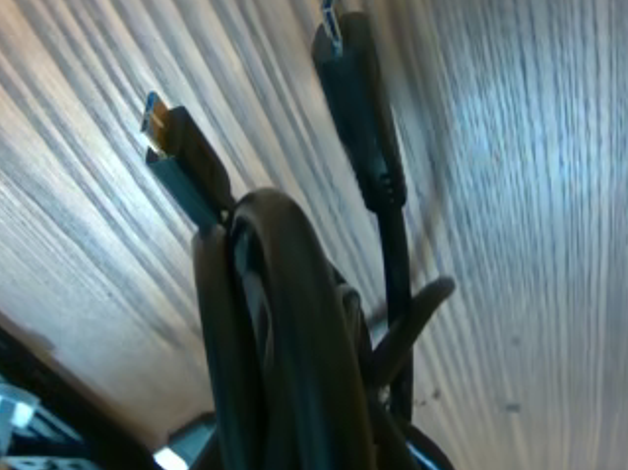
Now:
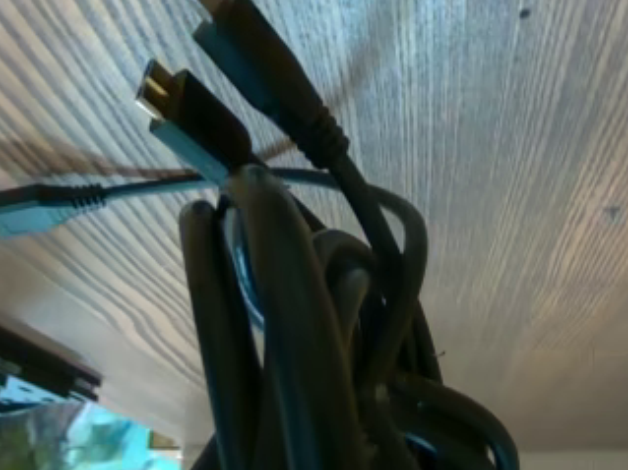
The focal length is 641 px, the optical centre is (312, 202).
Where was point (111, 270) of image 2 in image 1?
hidden
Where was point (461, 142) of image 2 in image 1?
out of view
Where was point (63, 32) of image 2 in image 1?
[325, 185]
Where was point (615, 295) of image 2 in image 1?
out of view
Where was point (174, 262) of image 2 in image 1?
hidden
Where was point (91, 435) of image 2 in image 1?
out of view
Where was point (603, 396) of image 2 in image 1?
out of view
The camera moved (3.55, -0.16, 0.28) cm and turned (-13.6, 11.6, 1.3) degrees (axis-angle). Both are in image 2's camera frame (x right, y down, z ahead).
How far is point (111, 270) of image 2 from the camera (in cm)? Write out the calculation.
Same point in image 1: hidden, so can't triangulate
Estimated depth ≈ 33.5 cm
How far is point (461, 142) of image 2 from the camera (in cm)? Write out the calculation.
Same point in image 1: out of view, so can't triangulate
Estimated depth ≈ 22.4 cm
